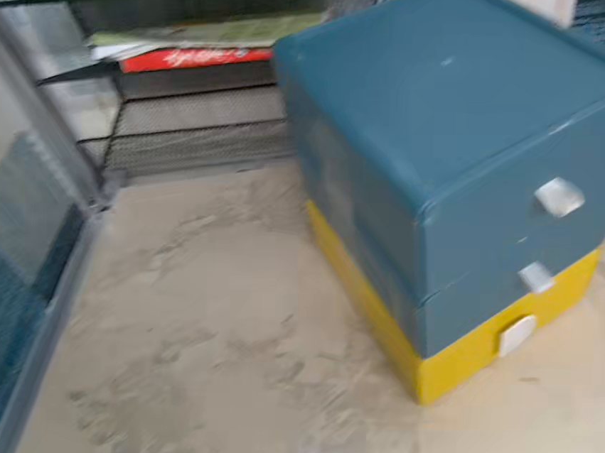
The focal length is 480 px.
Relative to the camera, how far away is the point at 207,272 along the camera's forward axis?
54.9cm

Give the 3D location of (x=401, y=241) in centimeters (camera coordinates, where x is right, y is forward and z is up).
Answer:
(5.7, 26.3, -0.8)

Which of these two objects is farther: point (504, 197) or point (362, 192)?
point (362, 192)

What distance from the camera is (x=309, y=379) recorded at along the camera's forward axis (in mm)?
428

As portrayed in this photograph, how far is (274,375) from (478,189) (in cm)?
27.6

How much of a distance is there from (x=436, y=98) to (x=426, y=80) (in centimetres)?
2.0

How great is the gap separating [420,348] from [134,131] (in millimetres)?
482

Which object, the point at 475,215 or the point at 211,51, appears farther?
the point at 211,51

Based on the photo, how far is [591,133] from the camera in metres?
0.247

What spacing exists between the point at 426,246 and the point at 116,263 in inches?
17.32

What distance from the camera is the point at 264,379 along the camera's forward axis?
44.0cm

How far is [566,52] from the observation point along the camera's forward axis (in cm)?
28.2

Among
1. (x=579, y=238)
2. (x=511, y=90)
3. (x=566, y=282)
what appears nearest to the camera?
(x=511, y=90)

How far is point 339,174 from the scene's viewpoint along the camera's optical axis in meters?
0.323

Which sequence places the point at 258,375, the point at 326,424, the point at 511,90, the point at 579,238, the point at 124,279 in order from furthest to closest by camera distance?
the point at 124,279
the point at 258,375
the point at 326,424
the point at 579,238
the point at 511,90

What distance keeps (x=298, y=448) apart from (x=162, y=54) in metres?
0.323

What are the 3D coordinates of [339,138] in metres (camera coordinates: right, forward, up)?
(0.025, 0.293, 0.050)

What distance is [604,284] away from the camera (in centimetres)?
40.6

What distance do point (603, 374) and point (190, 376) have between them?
0.363 m

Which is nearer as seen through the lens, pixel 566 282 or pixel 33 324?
pixel 566 282

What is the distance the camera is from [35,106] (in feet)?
2.004

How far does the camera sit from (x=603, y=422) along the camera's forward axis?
332mm

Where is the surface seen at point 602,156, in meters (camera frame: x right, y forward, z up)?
(0.184, 0.263, 0.040)
